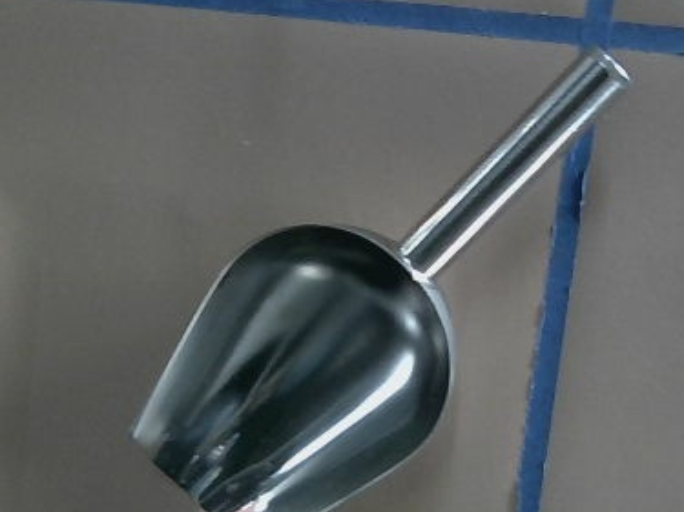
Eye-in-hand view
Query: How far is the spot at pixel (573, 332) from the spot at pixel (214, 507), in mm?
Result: Best guess: 163 millimeters.
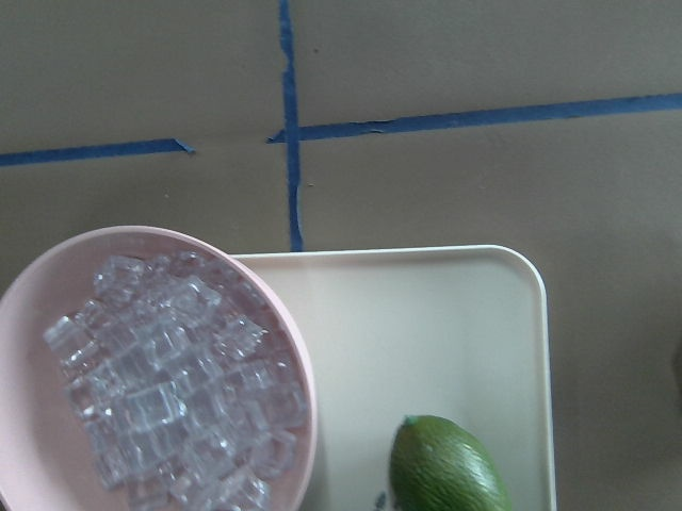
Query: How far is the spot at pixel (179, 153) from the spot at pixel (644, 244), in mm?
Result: Best guess: 331 millimeters.
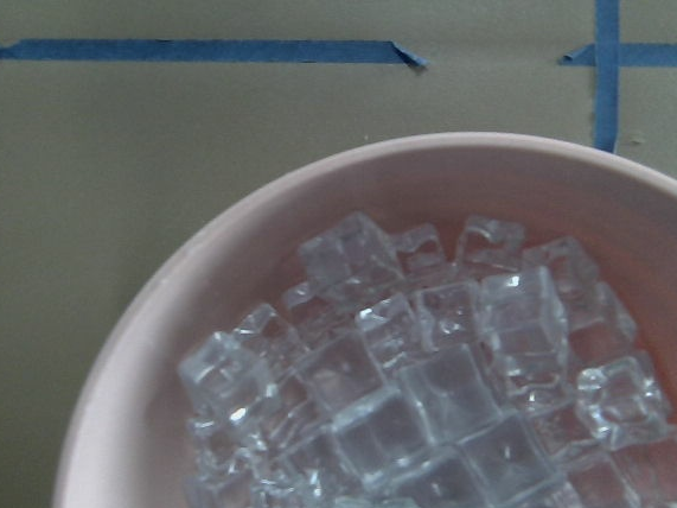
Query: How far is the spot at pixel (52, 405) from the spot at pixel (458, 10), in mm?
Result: Best guess: 247 millimeters.
